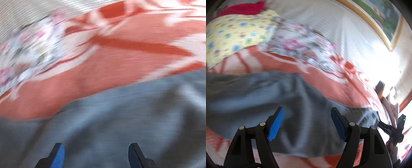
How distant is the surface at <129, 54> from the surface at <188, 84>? 156mm
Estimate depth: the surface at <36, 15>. 527mm
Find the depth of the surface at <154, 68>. 255mm
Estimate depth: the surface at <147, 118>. 168mm
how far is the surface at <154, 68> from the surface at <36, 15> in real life 545mm
